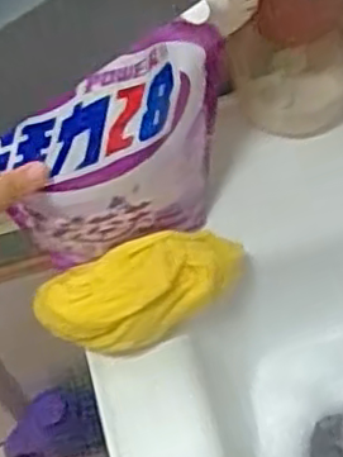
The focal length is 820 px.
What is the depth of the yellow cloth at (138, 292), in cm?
60.6
